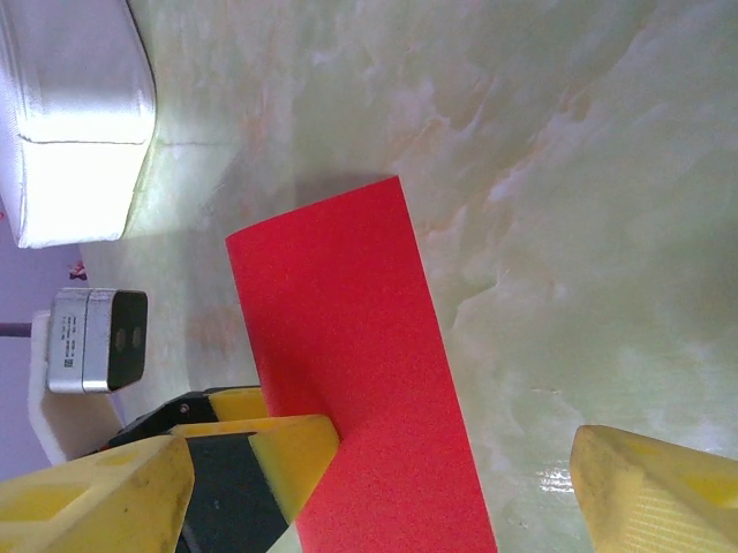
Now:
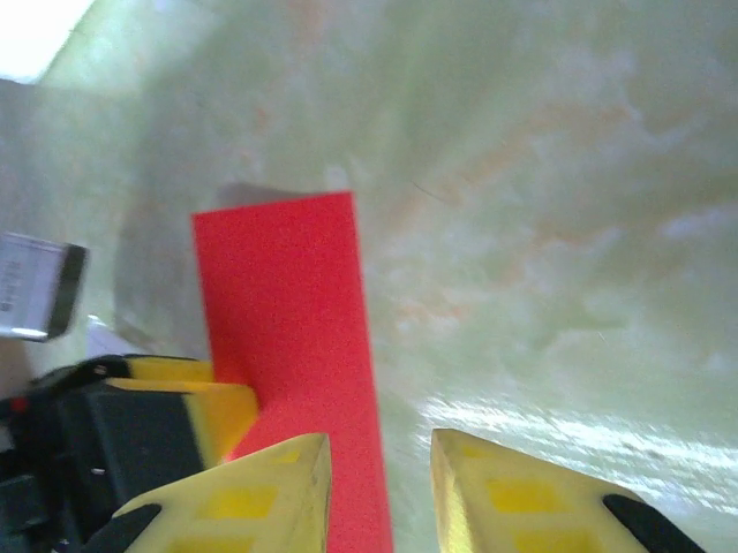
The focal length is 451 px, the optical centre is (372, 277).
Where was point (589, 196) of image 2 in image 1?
[436, 190]
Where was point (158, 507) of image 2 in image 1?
on the gripper
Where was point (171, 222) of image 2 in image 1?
[211, 311]
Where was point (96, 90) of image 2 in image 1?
[154, 228]
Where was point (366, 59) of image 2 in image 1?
[290, 145]
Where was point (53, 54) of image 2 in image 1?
[128, 212]
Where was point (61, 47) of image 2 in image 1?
[132, 205]
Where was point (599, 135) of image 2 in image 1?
[427, 144]
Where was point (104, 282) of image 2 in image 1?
[182, 377]
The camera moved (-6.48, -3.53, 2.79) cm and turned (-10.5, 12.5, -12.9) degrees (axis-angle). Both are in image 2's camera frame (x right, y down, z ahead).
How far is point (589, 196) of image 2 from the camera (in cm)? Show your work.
Same point in image 1: (436, 190)
Lens distortion: small
Without the rotation = (436, 190) rotated by (10.5, -12.5, 12.9) degrees = (367, 108)
Disparity in x = 367 - 589 = -222 px
Pixels from centre = 367 - 372 = -5 px
Depth = (focal length × move right - pixels from centre × move ahead) / disparity = (451 × (-6.48) - (-5) × 2.79) / (-222) = (-2922.48 - (-13.95)) / (-222) = -2908.53 / (-222) = 13.1 cm
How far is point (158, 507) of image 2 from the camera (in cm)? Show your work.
Same point in image 1: it moves with the camera, so can't triangulate
Depth ≈ 6.3 cm
